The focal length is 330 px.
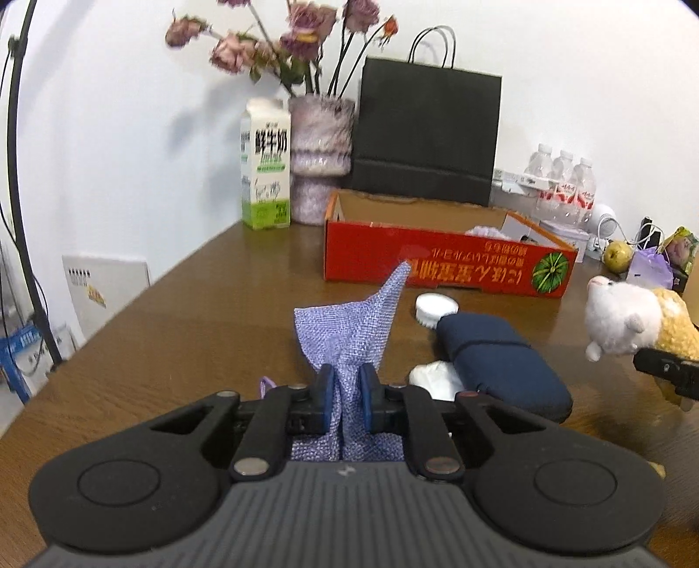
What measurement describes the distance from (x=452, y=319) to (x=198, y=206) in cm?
67.4

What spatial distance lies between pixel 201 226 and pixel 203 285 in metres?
0.462

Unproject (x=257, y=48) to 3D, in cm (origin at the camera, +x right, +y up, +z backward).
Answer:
(-14.8, 39.9, -41.1)

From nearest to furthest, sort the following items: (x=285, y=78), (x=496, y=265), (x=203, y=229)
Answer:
(x=496, y=265)
(x=285, y=78)
(x=203, y=229)

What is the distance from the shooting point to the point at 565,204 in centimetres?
58.5

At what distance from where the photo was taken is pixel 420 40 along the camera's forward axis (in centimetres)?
51.8

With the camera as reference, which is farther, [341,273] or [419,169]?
[419,169]

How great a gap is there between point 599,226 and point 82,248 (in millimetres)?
1432

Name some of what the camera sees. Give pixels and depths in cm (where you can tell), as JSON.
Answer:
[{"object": "open red cardboard box", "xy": [446, 261], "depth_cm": 35.5}, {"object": "purple woven cloth pouch", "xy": [350, 331]}, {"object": "white round lid", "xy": [435, 306], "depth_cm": 29.8}, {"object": "navy case", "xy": [503, 362], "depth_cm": 19.4}]

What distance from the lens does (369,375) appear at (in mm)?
123

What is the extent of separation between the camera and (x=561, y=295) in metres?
0.374

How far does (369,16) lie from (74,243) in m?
1.053

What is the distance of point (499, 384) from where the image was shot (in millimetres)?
174

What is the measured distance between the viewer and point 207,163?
2.185 feet

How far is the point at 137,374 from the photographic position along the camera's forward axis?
0.203 meters

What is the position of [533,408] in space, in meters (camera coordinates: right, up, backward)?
(0.106, -0.067, -0.155)

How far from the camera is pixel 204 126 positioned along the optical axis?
0.629 meters

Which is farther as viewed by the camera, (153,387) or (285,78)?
(285,78)
